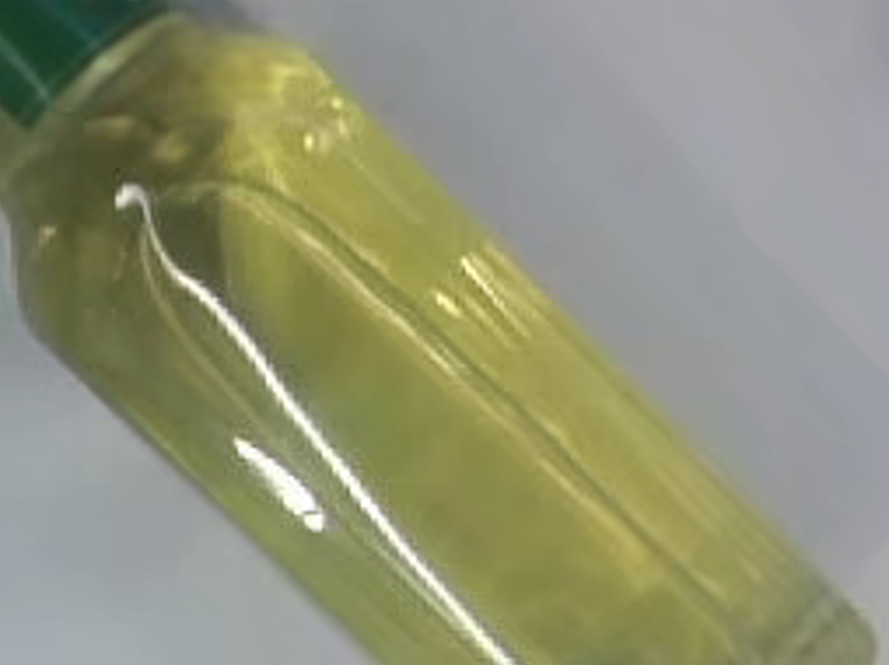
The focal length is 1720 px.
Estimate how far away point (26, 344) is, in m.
0.31
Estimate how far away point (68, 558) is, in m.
0.32
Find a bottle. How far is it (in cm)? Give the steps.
Location: (260, 281)
Endpoints: (137, 425), (407, 155)
Size in the image = √((407 - 137)² + (425 - 155)²) = 382 px
Real size ≈ 5.8 cm
Distance from the camera = focal length · real size / size in the image = 1720 · 5.8 / 382 = 26.1 cm
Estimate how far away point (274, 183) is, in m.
0.25
